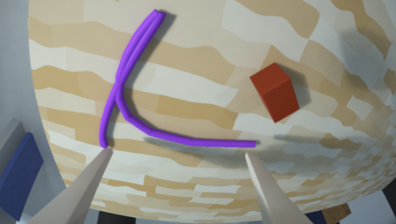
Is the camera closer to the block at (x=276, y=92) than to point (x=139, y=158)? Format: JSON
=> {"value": true}
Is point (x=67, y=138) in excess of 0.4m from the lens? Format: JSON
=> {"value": false}
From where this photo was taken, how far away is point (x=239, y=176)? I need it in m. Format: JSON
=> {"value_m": 0.205}
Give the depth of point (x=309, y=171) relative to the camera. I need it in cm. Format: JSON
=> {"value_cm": 22.6}
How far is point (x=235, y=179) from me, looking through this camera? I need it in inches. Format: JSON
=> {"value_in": 8.3}
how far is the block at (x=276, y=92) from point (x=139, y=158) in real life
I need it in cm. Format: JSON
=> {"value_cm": 13.6}
